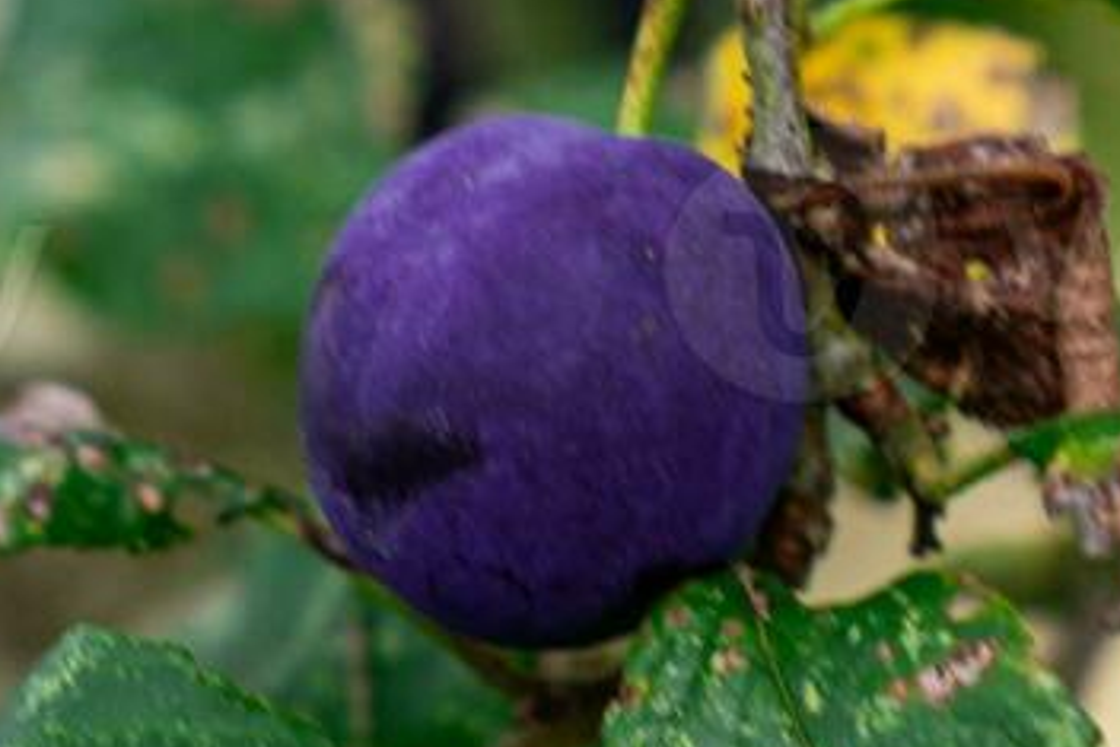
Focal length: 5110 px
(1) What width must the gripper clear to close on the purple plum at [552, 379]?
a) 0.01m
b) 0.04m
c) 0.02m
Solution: b)
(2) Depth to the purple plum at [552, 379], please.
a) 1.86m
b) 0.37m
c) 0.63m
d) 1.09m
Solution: b)
